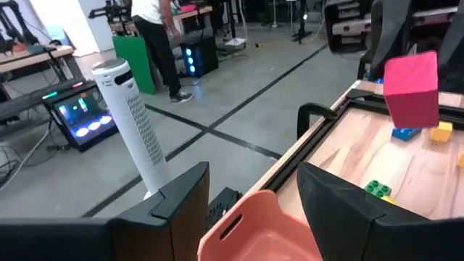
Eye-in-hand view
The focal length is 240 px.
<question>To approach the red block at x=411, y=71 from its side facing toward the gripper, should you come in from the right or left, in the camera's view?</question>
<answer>left</answer>
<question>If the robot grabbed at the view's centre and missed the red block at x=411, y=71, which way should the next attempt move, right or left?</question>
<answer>right</answer>
